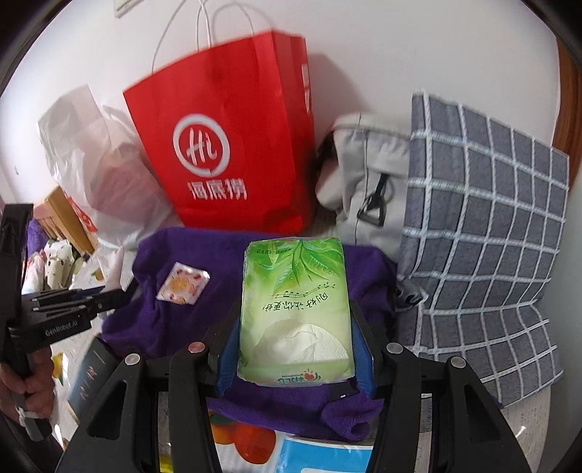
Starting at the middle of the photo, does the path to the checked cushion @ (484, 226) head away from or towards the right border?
towards

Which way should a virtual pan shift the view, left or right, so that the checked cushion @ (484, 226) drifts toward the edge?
left

